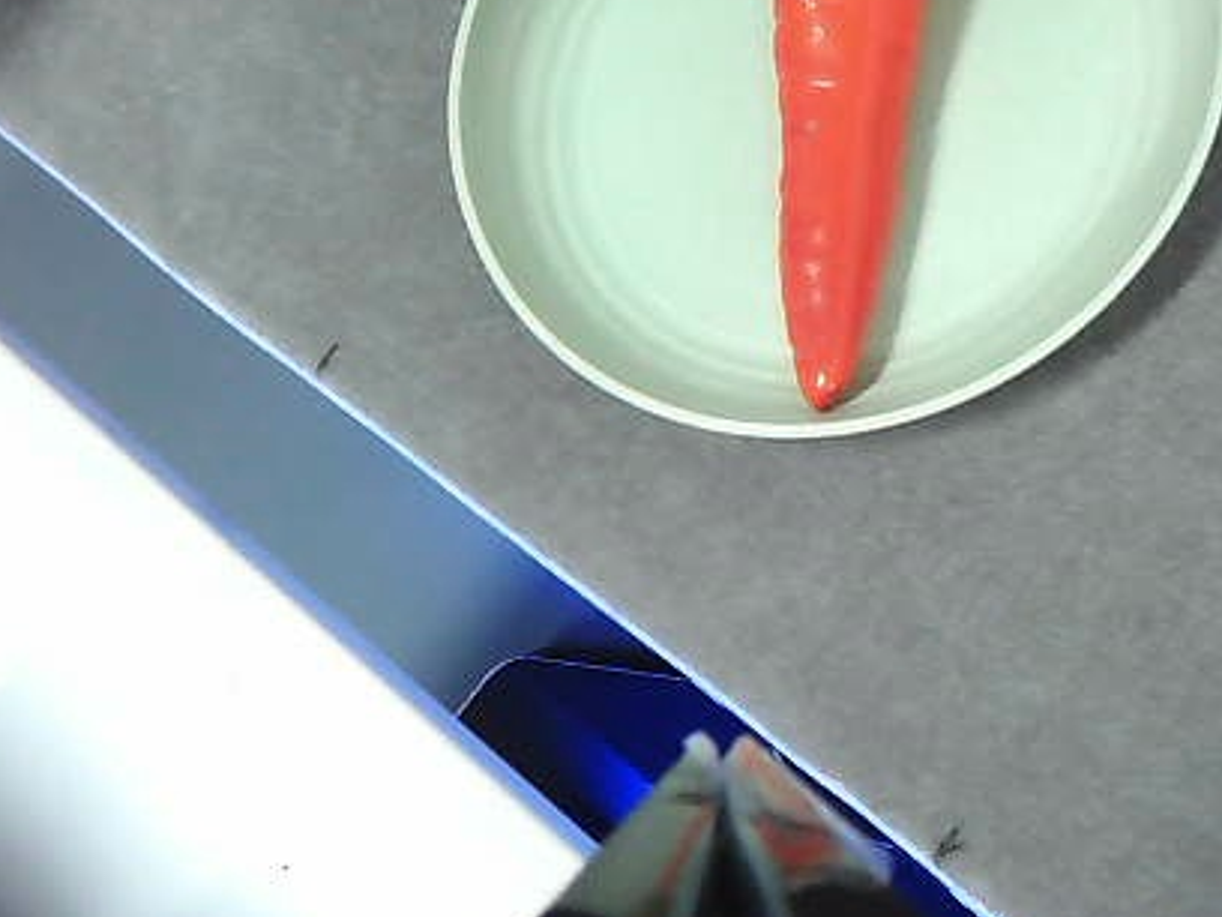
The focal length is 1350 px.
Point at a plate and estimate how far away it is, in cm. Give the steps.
Pixel: (612, 85)
Edges: (450, 122), (1217, 122)
Size in the image = 1217 - 450 = 767 px
True size: about 19.6 cm
Distance = focal length * true size / size in the image = 1350 * 19.6 / 767 = 34.5 cm
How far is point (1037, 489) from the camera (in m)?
0.332
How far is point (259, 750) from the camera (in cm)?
37.8
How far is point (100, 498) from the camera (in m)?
0.406
